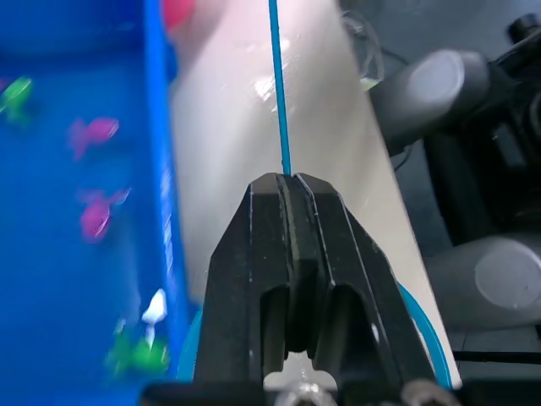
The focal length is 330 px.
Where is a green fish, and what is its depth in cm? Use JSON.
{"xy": [13, 97], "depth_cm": 23.3}
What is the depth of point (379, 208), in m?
0.25
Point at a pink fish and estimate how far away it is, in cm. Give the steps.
Pixel: (102, 128)
Opposite edges: (70, 144), (110, 118)
Span in pixels = √((110 − 70)² + (144 − 118)²) = 48 px
Actual span ≈ 3.3 cm
Depth = focal length × actual span / span in pixels = 330 × 3.3 / 48 = 22.7 cm
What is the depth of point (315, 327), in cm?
6.3
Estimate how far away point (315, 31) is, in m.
0.32
